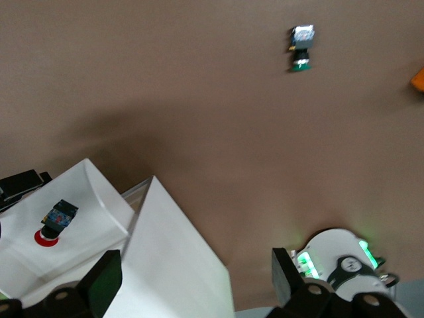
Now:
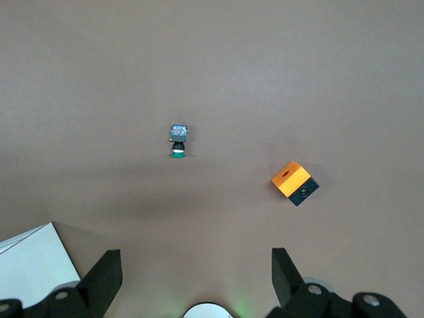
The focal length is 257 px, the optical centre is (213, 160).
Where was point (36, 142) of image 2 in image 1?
[121, 81]
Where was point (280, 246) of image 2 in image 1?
[412, 157]
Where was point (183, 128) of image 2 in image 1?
[310, 28]
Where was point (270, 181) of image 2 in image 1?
[409, 82]
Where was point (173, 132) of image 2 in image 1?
[295, 38]
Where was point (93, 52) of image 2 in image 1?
out of view
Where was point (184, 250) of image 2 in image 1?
[305, 178]
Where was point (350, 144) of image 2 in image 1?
out of view
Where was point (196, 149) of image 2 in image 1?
[320, 56]
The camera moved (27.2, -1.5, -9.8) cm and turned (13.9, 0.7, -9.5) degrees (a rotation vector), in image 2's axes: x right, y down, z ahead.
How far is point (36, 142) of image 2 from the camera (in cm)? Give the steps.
Match in image 1: (121, 81)
Lens distortion: small
Corrected for the turn = (121, 81) rotated by (-13.9, -0.7, 9.5) degrees = (131, 132)
Parallax in x = 131 - 36 = 95 px
Pixels from centre = 131 - 213 = -82 px
Depth = (focal length * move right - pixels from centre * move ahead) / parallax = (257 * 27.2 - (-82) * (-9.8)) / 95 = (6990.4 - 803.6) / 95 = 6186.8 / 95 = 65.1 cm
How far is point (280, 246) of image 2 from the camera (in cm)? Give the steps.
Match in image 1: (412, 157)
Lens distortion: small
Corrected for the turn = (412, 157) rotated by (-13.9, -0.7, 9.5) degrees = (408, 254)
Parallax in x = 408 - 280 = 128 px
Pixels from centre = 408 - 213 = 195 px
Depth = (focal length * move right - pixels from centre * move ahead) / parallax = (257 * 27.2 - 195 * (-9.8)) / 128 = (6990.4 - (-1911)) / 128 = 8901.4 / 128 = 69.5 cm
